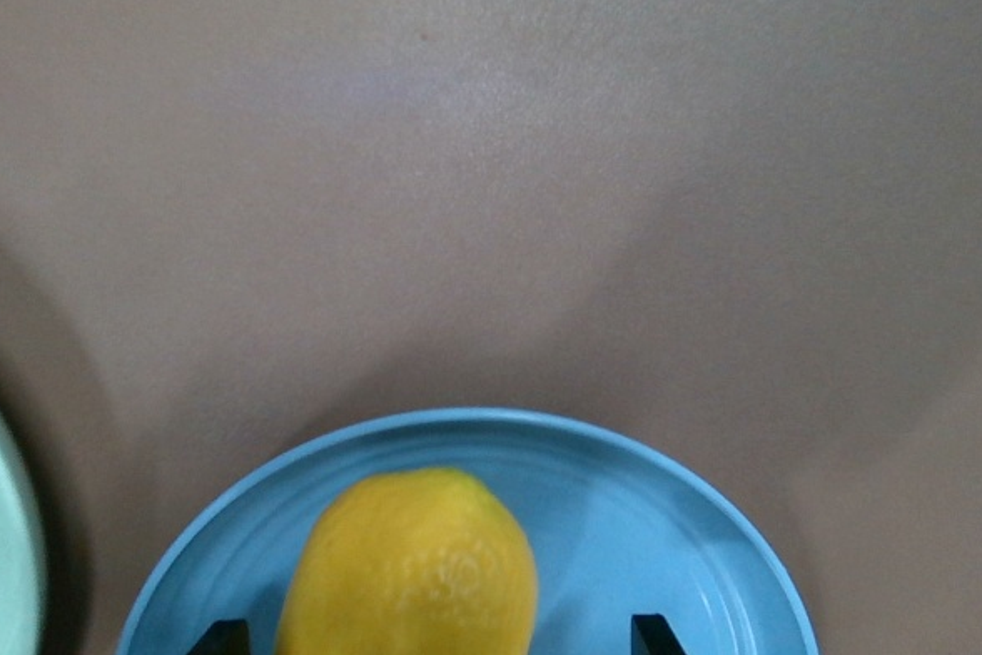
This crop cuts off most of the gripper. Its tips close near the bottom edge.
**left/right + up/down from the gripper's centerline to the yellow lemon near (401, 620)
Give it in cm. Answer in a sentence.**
You'd go 0.7 cm to the left and 1.4 cm up.

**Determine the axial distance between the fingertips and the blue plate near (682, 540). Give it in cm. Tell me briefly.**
The blue plate near (682, 540): 2.2 cm.

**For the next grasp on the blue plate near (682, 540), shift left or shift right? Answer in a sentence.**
The answer is right.

